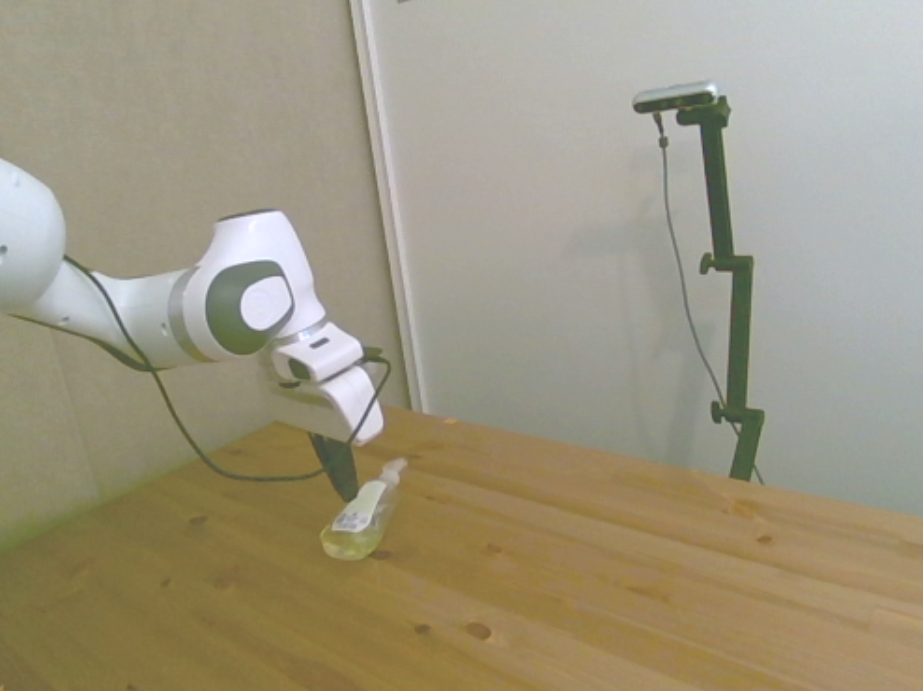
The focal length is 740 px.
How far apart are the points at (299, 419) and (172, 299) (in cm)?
22.4
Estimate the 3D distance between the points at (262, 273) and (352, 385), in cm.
14.6
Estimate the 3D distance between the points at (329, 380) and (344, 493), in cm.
17.6
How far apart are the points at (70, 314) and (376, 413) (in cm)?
30.2
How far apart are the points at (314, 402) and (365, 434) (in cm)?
7.7
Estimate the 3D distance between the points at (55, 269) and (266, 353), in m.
0.26
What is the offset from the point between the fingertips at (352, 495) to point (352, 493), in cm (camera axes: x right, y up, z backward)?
0.1, 0.5, 1.0
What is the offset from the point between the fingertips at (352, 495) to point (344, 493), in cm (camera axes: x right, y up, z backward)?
-0.7, 0.6, 1.4
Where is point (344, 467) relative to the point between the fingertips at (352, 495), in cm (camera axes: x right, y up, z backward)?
-0.5, 3.8, 2.5
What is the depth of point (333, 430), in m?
0.79
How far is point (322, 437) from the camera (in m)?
0.83
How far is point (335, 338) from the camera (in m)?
0.77
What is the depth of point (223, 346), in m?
0.67
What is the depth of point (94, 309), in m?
0.68
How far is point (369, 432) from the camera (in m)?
0.76
